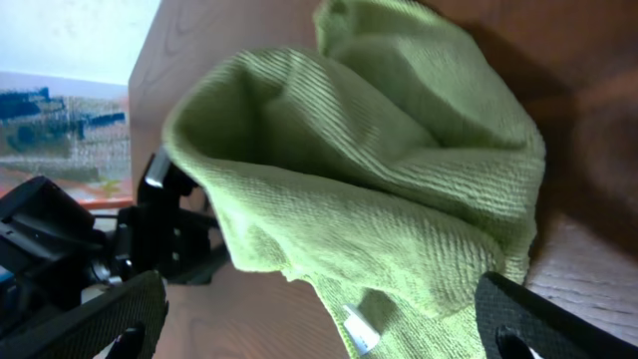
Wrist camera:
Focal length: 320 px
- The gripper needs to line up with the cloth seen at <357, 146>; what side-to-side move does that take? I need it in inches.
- right 0.6 inches
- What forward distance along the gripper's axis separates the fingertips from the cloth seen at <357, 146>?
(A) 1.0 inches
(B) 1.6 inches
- B
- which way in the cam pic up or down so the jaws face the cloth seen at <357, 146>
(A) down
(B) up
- B
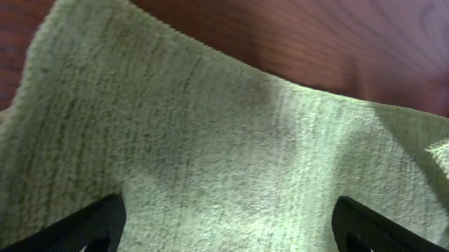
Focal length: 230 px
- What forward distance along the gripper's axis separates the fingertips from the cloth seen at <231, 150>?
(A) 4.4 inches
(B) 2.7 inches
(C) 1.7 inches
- C
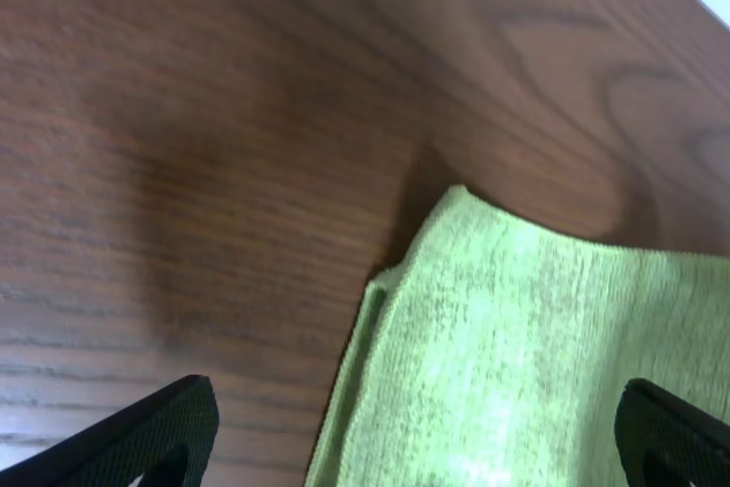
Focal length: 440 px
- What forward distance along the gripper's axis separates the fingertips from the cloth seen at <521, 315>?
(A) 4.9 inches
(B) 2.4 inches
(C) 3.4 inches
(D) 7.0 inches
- A
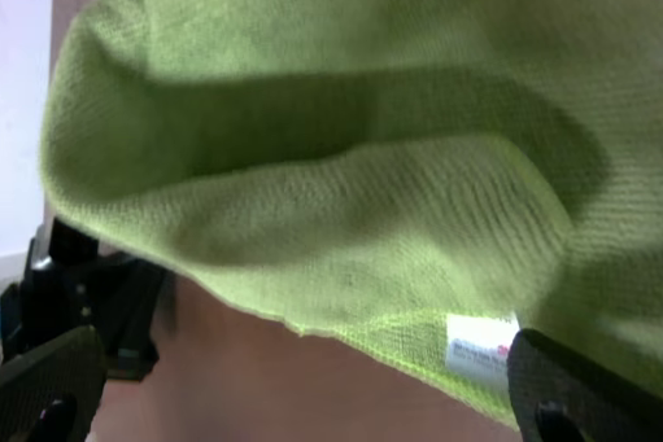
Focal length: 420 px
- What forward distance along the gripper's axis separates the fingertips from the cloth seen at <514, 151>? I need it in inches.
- 0.9 inches
